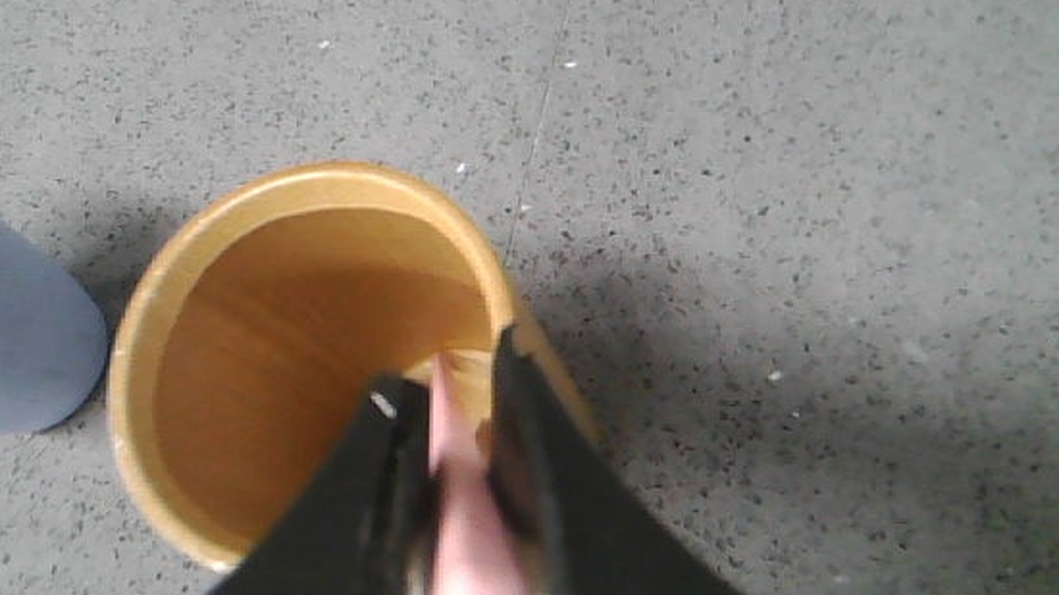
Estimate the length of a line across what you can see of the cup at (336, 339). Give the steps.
Real size ≈ 8.2 cm
Endpoints: (111, 423), (506, 276)
Size in pixels = √((506 − 111)² + (423 − 276)²) = 421 px
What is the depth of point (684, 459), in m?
0.276
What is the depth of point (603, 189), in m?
0.319
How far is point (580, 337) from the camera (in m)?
0.300
